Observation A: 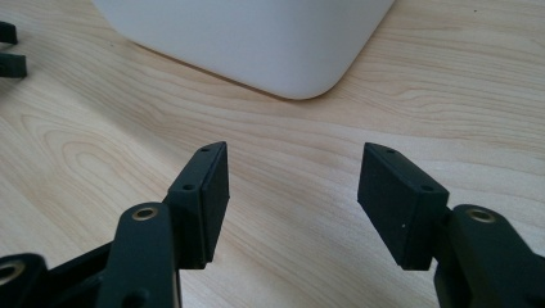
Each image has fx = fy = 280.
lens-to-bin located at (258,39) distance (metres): 0.160
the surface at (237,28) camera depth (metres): 0.163
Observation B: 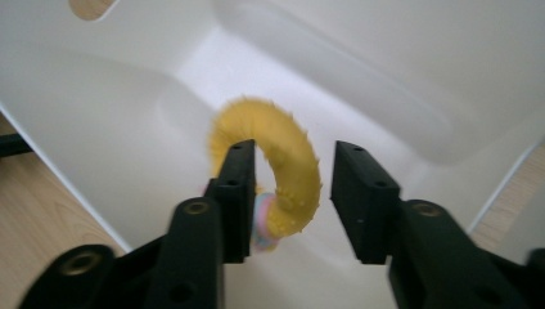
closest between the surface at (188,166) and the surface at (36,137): surface at (36,137)
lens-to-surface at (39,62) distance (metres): 0.164
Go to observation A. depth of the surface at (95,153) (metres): 0.221
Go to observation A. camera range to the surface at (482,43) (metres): 0.200
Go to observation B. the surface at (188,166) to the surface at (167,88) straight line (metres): 0.078
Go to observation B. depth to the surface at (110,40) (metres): 0.202
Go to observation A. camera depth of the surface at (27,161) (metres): 0.231
